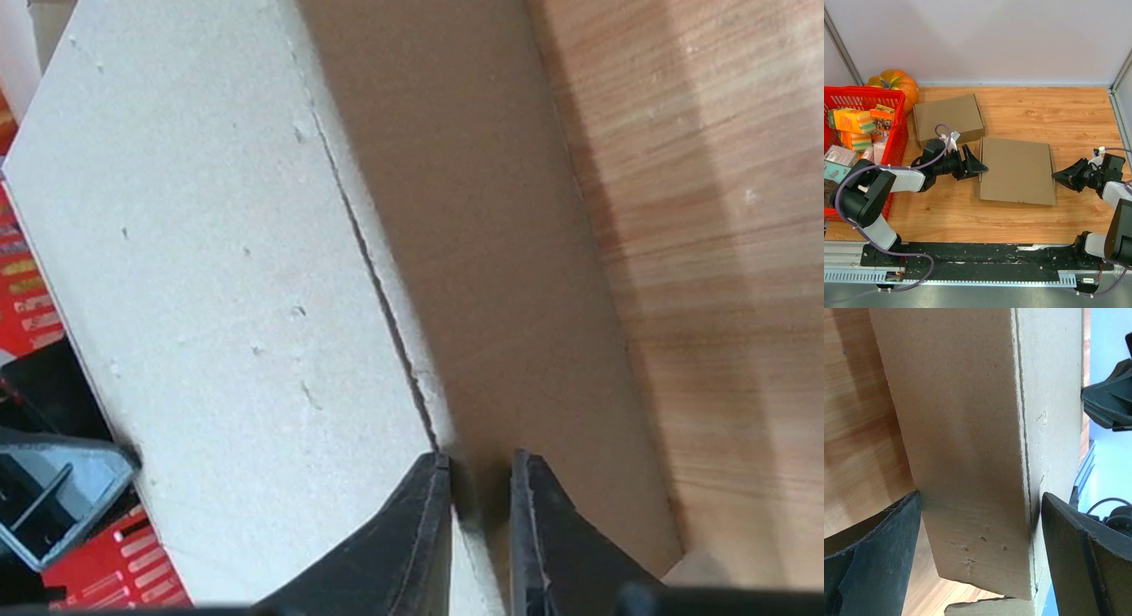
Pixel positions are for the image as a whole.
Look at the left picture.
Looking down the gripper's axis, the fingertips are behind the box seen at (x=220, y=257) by 2.6 in.
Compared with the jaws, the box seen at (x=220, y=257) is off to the left.
